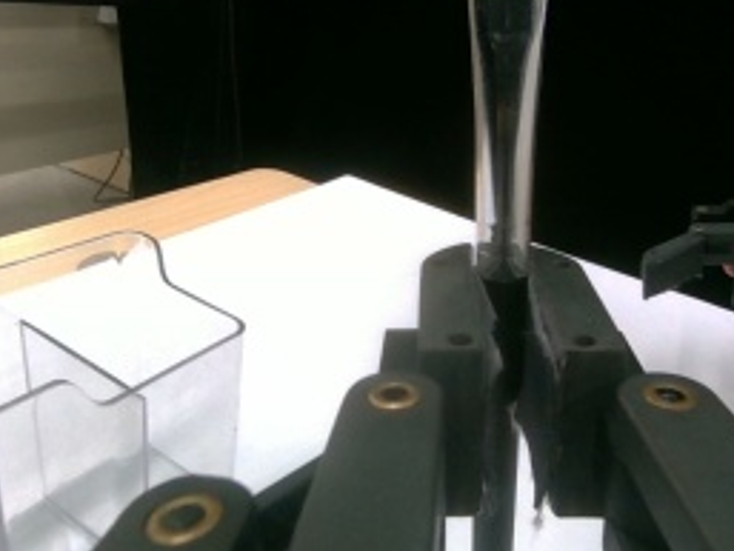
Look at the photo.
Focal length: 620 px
(1) Give me the depth of the slim makeup brush near [504, 132]. I need it in cm. Just the number.
Solution: 8.3
(2) Can you tell how far the spot at [15, 421] is from the camera (cm)? Just the number.
Solution: 15.4
(3) Tell me the distance from the viewpoint to the spot at [229, 195]. I need it in cm. Just the number.
Solution: 59.0
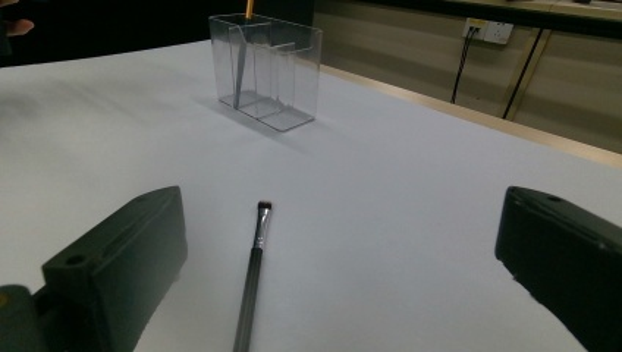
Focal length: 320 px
(4) Give me the depth of the black brush near [251, 273]. I need it in cm. Just the number.
Solution: 19.2
(5) Can you tell how far the spot at [399, 297] is from the camera (cm)? Just the number.
Solution: 18.8
(6) Tell me the distance from the viewpoint to the spot at [251, 329]. I need it in cm. Just the number.
Solution: 16.6
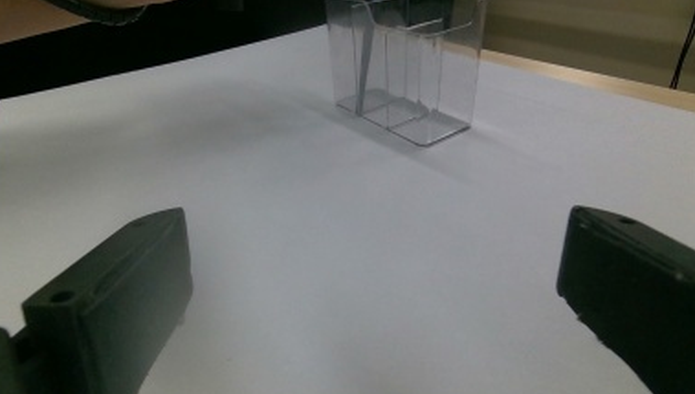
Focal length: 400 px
(7) Give me the depth of the box near [426, 61]. I need it in cm. Just the number.
Solution: 27.8
(8) Can you tell how far the spot at [457, 272] is from the camera (cm)? Just the number.
Solution: 20.7
(9) Tell me the distance from the viewpoint to the spot at [552, 277]. I need it in cm. Just the number.
Solution: 19.9
